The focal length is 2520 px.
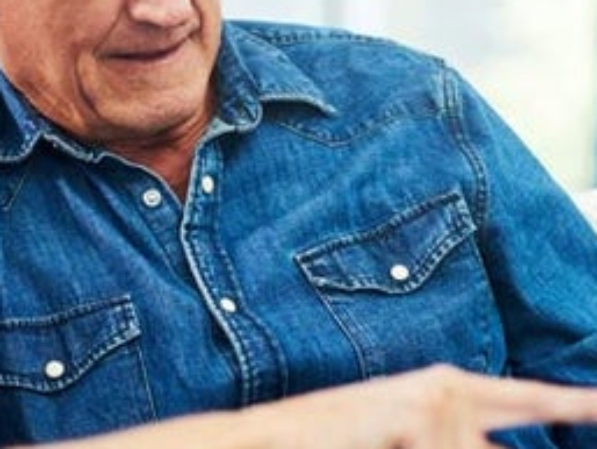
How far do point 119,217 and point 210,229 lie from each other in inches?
2.7

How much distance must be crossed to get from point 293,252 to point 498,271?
187 millimetres

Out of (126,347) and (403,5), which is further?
(403,5)

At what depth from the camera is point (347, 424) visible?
50.3 inches

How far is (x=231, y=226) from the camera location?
6.24 ft

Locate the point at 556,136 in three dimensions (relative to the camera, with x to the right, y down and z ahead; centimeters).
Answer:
(45, -15, 440)

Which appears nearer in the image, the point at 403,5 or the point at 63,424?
the point at 63,424

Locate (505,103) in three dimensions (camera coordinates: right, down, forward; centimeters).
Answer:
(35, -21, 432)

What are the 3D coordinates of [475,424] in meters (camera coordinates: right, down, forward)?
(0.09, 0.10, 1.31)

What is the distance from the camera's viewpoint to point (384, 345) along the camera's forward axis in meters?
1.87

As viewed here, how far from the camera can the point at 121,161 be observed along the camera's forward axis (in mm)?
1886

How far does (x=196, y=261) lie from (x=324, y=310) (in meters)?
0.10

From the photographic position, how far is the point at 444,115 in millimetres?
2017

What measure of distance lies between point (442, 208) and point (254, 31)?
0.79 feet

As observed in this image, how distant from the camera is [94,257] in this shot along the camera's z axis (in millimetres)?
1840

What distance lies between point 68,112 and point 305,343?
252 millimetres

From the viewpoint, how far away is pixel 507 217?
1986mm

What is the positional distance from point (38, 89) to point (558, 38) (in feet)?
8.42

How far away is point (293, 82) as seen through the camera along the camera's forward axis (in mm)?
1985

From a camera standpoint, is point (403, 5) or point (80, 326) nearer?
point (80, 326)

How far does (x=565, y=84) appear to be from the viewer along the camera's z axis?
14.4 feet
